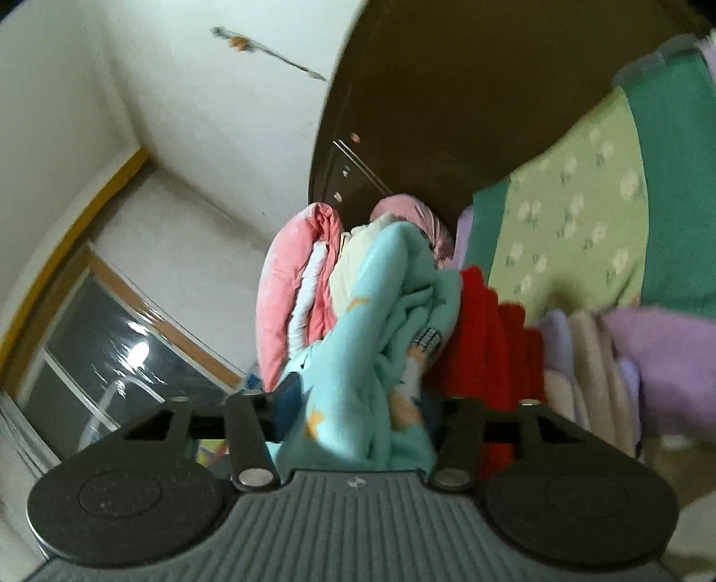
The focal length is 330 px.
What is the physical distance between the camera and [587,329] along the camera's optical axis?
0.233 m

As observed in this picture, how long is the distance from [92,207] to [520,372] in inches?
95.73

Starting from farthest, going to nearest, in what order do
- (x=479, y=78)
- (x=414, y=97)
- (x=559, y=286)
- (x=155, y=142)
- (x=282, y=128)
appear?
(x=155, y=142)
(x=282, y=128)
(x=414, y=97)
(x=479, y=78)
(x=559, y=286)

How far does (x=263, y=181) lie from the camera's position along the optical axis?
139.1 centimetres

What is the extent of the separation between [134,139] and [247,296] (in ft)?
4.497

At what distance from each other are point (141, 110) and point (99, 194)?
2.250ft

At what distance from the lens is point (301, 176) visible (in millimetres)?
1206

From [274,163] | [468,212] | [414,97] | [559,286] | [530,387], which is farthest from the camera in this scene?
[274,163]

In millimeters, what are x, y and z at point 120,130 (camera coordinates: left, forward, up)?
(1576, 1606, 1150)

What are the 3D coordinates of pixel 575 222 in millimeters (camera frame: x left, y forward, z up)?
(-240, 299, 87)

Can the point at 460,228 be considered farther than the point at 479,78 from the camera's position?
Yes

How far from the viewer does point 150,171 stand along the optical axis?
1913 millimetres

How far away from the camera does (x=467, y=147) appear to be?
53.5 cm

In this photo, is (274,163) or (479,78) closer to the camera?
(479,78)

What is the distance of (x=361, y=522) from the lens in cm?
4.5

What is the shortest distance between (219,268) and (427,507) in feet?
6.475

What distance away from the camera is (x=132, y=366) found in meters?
1.614

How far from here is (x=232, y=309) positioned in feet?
5.858

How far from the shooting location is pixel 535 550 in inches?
1.33

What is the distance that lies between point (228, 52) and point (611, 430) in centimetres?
121.6

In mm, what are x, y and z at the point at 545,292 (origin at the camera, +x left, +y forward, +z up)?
(-212, 329, 11)

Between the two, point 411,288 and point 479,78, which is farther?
point 479,78

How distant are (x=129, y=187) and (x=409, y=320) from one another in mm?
2474
